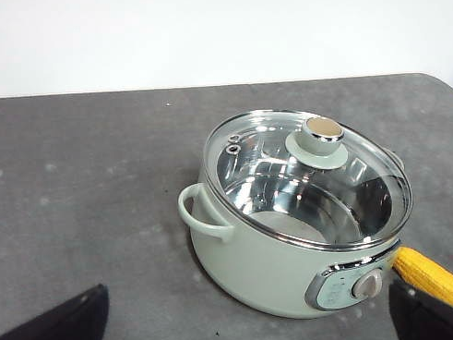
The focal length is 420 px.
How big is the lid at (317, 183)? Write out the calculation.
True size ≈ 23.5 cm
Opposite edges: (205, 149), (410, 211)
Size in pixels = √((410 − 205)² + (211 − 149)²) = 214 px
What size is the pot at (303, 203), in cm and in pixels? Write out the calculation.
True size ≈ 21.8 cm
Opposite edges: (201, 171), (392, 260)
Size in pixels = √((392 − 201)² + (260 − 171)²) = 211 px
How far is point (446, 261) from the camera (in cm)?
60.8
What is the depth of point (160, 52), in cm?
77.4
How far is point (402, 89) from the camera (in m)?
1.03
